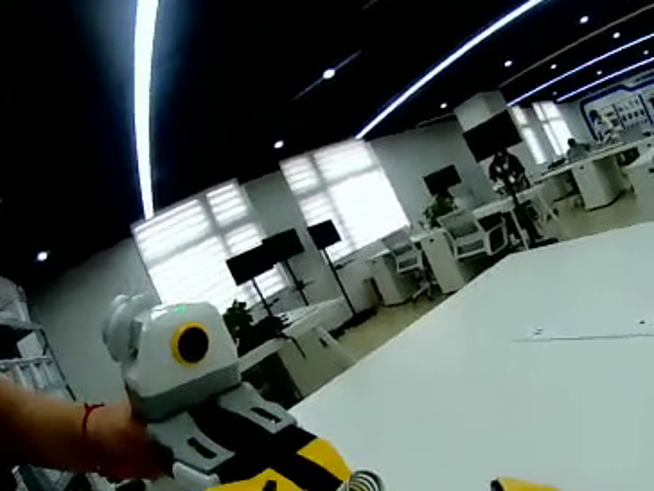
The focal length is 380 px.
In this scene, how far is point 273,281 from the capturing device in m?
5.13

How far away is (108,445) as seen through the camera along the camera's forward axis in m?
0.22

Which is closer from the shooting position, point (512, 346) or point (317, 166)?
point (512, 346)

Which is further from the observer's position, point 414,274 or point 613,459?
point 414,274

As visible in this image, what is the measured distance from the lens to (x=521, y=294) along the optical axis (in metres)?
0.82

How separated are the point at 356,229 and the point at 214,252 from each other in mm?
2124

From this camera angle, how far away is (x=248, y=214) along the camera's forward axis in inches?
204.21

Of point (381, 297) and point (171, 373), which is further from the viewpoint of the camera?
point (381, 297)

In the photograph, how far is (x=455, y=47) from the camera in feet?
12.82

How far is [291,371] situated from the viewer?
3018 mm

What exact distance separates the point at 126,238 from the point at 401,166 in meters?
4.40

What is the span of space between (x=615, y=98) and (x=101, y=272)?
28.551 ft

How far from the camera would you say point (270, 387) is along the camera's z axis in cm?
356.1

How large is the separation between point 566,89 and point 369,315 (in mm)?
5462

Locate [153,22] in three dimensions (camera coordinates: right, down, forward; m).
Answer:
(-0.966, -1.226, 1.634)

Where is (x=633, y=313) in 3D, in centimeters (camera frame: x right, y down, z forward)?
(47.5, 8.9, 44.3)

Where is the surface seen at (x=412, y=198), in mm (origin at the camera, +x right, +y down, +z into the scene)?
(1383, -790, 6121)

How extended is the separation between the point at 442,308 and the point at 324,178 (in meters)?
4.86

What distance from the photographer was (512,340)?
0.61 m

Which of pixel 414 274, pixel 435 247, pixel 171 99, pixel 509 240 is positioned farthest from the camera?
pixel 414 274

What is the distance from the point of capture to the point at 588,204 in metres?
4.60

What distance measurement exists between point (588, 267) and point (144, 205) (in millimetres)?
4476

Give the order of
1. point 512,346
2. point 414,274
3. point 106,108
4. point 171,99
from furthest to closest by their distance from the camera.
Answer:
point 414,274, point 171,99, point 106,108, point 512,346
